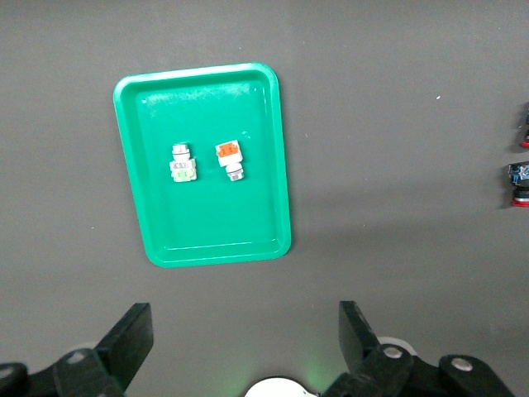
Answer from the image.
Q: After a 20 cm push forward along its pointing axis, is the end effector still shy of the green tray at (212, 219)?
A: Yep.
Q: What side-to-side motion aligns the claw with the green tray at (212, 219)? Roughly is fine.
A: 9 cm to the left.
